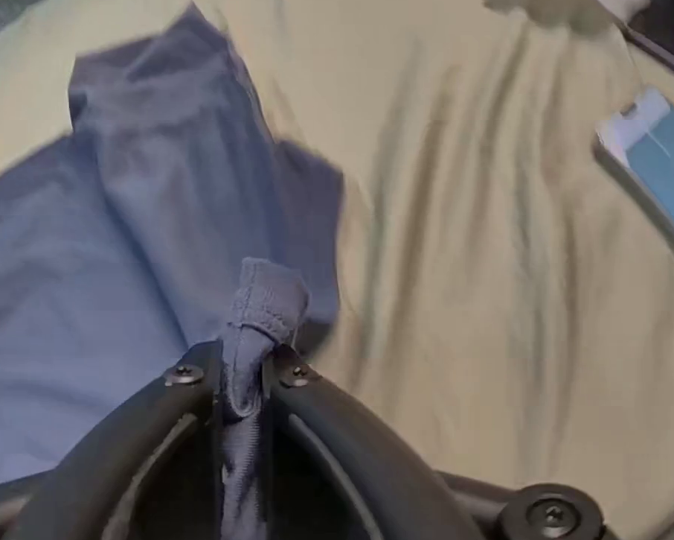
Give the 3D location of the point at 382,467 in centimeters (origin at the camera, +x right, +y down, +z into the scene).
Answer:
(0.9, 3.5, 7.2)

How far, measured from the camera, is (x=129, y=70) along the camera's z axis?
0.336m

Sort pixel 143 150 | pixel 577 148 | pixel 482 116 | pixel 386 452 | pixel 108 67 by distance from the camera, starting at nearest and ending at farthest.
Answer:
pixel 386 452, pixel 577 148, pixel 482 116, pixel 143 150, pixel 108 67

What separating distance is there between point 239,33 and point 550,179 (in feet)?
1.033

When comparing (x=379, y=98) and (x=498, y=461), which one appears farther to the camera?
(x=379, y=98)

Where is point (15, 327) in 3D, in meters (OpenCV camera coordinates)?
(-0.251, 0.061, 0.274)

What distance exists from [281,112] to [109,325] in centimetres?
20.2

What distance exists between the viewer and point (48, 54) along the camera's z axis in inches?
19.15

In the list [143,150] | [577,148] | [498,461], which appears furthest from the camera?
[143,150]

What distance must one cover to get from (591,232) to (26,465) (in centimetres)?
37.7

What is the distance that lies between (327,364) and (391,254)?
0.069 metres

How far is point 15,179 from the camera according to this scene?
357 millimetres

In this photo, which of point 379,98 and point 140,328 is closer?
point 140,328

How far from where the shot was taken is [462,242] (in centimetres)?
23.1

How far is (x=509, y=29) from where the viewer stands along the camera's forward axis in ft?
0.925

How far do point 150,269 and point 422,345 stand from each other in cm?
18.0

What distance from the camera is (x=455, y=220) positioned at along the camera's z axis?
237 millimetres

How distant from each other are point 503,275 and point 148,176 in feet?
0.835

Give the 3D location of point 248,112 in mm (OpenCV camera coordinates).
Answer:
(-66, -121, 304)

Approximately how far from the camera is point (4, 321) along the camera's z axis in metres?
0.279

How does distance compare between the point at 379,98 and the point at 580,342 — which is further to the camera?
the point at 379,98

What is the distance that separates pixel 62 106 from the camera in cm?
39.5

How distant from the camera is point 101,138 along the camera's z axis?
0.302 metres
